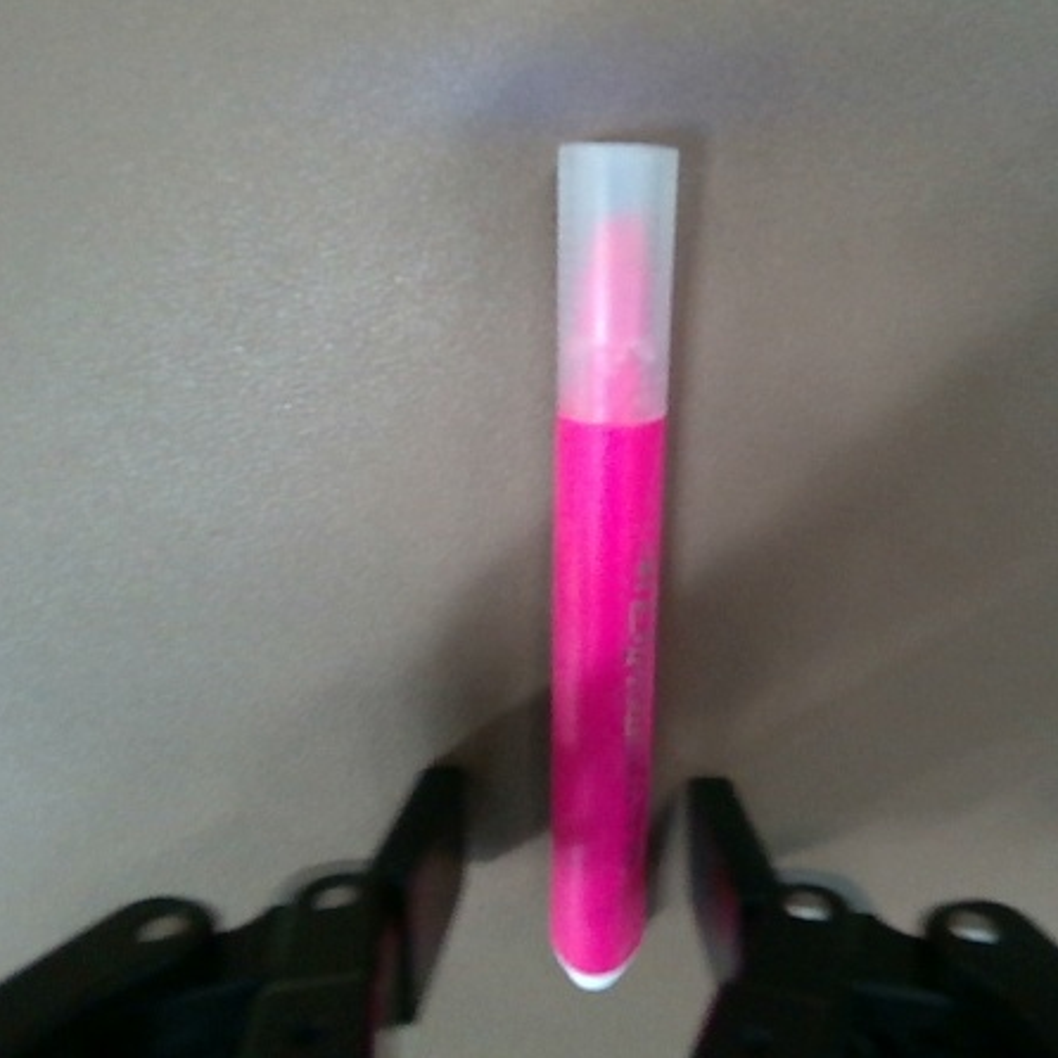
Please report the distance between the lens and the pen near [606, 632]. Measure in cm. Approximately 13.1 cm.
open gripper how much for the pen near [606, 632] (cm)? Approximately 1.5 cm.
